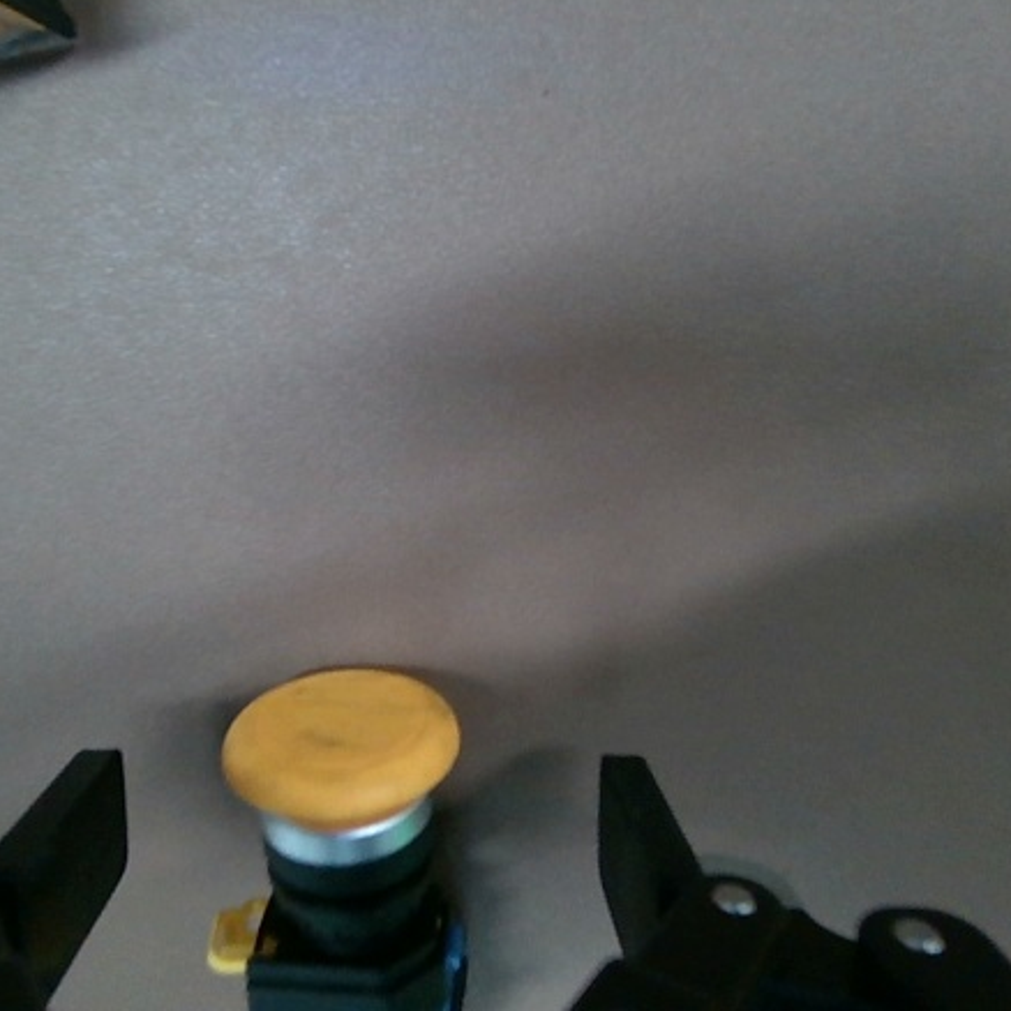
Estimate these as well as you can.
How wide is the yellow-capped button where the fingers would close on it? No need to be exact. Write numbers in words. thirty-nine millimetres
